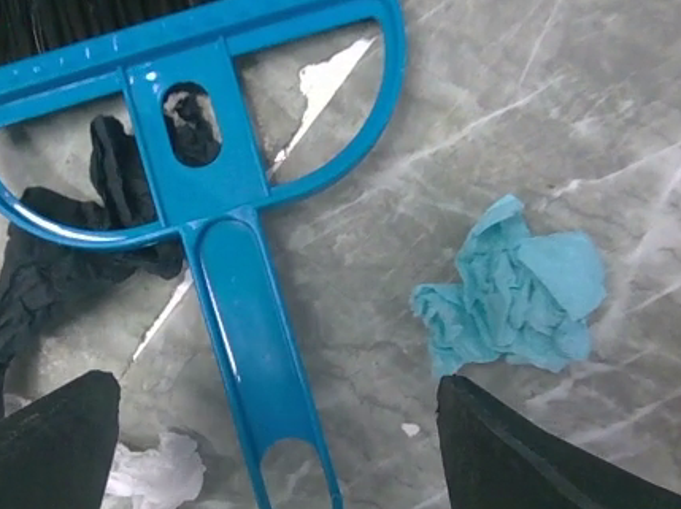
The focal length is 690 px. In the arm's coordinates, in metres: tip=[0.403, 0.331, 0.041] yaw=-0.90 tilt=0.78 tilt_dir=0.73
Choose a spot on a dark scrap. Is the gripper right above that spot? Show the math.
Dark scrap: pixel (19, 309)
Spot straight below the gripper: (275, 385)
Gap right in the image: about -0.062 m
Gap up in the image: about 0.015 m
Image right, in the arm's axes = (cos(yaw), sin(yaw)) = (cos(-0.90), sin(-0.90)) = (0.622, -0.783)
Image up, in the arm's axes = (-sin(yaw), cos(yaw)) = (0.783, 0.622)
Move = gap right * image right + gap up * image up = -0.062 * (0.622, -0.783) + 0.015 * (0.783, 0.622) = (-0.027, 0.058) m
New position = tip + move = (0.403, 0.331) + (-0.027, 0.058) = (0.376, 0.389) m
Distance to move = sqrt((-0.027)^2 + 0.058^2) = 0.064 m
Lined up (within 0.02 m)? 0.064 >= 0.02, so no
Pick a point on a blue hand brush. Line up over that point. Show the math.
Blue hand brush: pixel (203, 165)
Spot straight below the gripper: (275, 385)
Gap right in the image: about -0.017 m
Gap up in the image: about 0.049 m
Image right, in the arm's axes = (cos(yaw), sin(yaw)) = (cos(-0.90), sin(-0.90)) = (0.622, -0.783)
Image up, in the arm's axes = (-sin(yaw), cos(yaw)) = (0.783, 0.622)
Move = gap right * image right + gap up * image up = -0.017 * (0.622, -0.783) + 0.049 * (0.783, 0.622) = (0.028, 0.044) m
New position = tip + move = (0.403, 0.331) + (0.028, 0.044) = (0.431, 0.375) m
Distance to move = sqrt(0.028^2 + 0.044^2) = 0.052 m
Lined up to begin with (within 0.02 m)? 0.052 >= 0.02, so no
